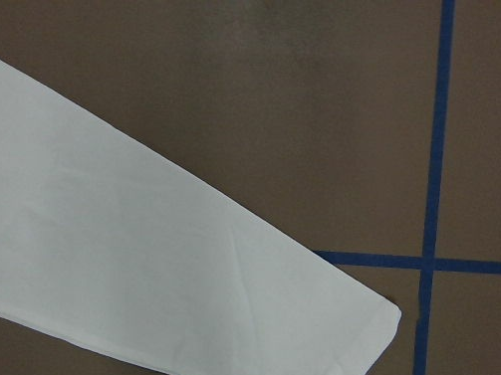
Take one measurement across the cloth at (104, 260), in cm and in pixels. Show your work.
Actual size ≈ 16.6 cm
Edges: (61, 338), (163, 158)
Size in pixels = √((163 − 61)² + (338 − 158)²) = 207 px
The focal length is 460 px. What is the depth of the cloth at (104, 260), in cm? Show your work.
Distance from the camera = focal length × actual size ÷ size in pixels = 460 × 16.6 ÷ 207 = 36.9 cm
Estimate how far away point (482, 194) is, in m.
0.362
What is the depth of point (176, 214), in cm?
36.7
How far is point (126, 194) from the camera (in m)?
0.368
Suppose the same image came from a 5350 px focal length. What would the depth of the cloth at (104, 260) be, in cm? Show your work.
Distance from the camera = focal length × actual size ÷ size in pixels = 5350 × 16.6 ÷ 207 = 429.0 cm
